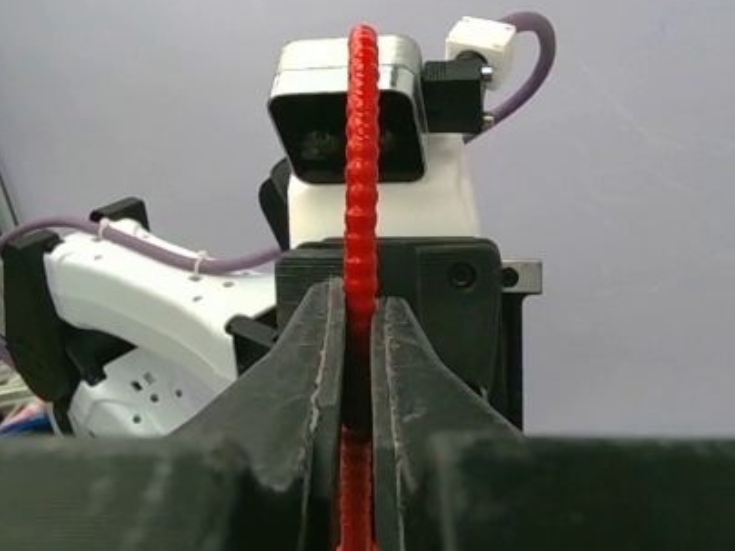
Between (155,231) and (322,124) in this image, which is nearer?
(322,124)

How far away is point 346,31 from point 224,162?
167mm

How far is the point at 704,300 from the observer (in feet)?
2.577

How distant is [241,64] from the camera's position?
27.64 inches

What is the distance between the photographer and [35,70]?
0.705 meters

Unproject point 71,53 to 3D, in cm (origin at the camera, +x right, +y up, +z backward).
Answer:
(-26.7, 20.1, -69.9)

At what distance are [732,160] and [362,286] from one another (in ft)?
2.301

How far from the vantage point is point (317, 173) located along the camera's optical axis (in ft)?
0.783

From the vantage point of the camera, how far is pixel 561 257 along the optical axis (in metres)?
0.770

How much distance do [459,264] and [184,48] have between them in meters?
0.558

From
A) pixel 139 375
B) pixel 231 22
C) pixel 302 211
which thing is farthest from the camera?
pixel 231 22

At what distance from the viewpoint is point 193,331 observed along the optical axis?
41.4 centimetres

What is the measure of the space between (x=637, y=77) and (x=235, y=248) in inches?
16.13

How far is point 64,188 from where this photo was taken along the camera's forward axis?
745 millimetres

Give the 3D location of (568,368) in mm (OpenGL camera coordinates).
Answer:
(207, -94, -813)

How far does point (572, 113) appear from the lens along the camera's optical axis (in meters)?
0.719

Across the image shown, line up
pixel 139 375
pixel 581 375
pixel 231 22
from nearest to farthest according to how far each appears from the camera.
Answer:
pixel 139 375, pixel 231 22, pixel 581 375

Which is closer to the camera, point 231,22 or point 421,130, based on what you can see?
point 421,130

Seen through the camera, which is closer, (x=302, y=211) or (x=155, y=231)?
(x=302, y=211)

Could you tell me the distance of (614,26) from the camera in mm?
690

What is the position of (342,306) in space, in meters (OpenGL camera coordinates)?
(-0.004, -0.005, -0.135)

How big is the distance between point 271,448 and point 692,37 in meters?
0.723
